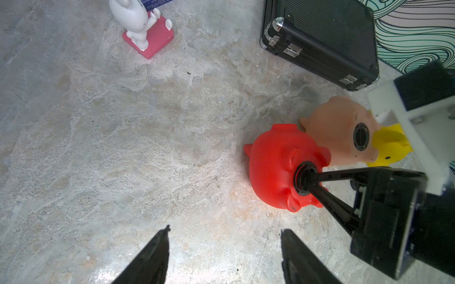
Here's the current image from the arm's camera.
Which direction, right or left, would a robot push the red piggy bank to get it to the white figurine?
Left
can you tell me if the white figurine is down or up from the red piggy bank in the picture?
Up
